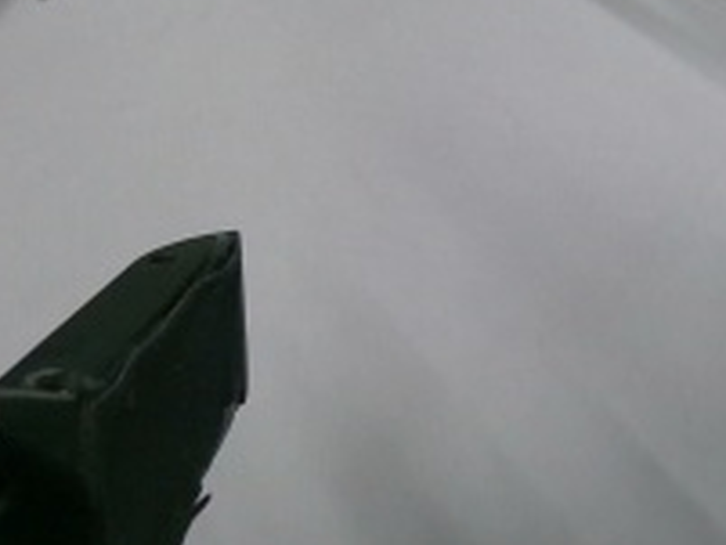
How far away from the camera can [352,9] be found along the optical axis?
21.5cm

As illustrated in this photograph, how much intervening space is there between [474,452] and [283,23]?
0.134m

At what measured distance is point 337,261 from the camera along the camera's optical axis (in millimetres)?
165

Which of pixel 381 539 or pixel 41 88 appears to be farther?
pixel 41 88

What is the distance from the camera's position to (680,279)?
0.483ft

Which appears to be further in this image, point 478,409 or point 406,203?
point 406,203

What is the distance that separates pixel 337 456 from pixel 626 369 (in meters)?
0.054

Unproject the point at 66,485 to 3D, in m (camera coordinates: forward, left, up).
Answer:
(0.067, 0.023, -0.017)

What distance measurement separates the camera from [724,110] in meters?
0.170

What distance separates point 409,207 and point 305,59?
6.0 cm

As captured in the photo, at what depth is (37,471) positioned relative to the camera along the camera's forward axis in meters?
0.067

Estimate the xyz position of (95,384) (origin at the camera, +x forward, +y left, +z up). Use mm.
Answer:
(67, 21, -9)

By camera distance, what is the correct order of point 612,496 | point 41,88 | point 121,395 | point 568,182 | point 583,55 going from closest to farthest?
point 121,395 < point 612,496 < point 568,182 < point 583,55 < point 41,88

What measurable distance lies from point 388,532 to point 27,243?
4.18 inches

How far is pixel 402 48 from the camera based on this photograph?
201 millimetres

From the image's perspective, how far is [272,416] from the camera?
0.147m

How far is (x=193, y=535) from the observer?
0.137 meters

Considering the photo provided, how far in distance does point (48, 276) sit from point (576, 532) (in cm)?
12.0

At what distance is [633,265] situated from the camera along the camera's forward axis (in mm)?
151

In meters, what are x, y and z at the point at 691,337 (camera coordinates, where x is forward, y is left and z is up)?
(0.140, -0.061, -0.012)

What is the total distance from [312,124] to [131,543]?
132mm

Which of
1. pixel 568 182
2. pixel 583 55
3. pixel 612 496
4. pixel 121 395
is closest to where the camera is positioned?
pixel 121 395
